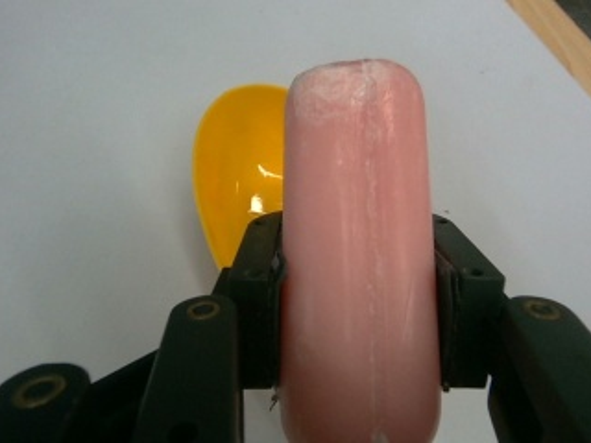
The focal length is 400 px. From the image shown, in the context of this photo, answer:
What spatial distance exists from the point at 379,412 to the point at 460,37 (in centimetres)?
25.4

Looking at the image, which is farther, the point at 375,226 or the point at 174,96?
the point at 174,96

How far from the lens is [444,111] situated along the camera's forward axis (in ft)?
0.762

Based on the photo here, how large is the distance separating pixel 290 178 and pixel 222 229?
0.240ft

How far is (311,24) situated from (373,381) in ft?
0.763

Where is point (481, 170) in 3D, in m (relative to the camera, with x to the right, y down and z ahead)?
(0.104, -0.028, 0.220)

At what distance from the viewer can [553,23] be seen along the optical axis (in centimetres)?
28.2

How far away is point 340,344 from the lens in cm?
7.3

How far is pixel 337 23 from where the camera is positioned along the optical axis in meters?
0.250

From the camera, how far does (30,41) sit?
0.760ft

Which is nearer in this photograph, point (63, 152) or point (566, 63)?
point (63, 152)

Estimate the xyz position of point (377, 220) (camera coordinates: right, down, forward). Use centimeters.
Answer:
(1.5, 0.0, 7.5)

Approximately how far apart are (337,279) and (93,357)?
0.148 m

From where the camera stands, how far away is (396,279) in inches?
2.91

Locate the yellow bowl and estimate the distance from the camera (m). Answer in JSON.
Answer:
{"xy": [237, 167], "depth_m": 0.170}

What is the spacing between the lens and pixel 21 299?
0.184 metres

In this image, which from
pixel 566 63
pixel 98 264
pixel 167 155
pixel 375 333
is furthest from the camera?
pixel 566 63

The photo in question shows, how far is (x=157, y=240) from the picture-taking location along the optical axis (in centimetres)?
19.6
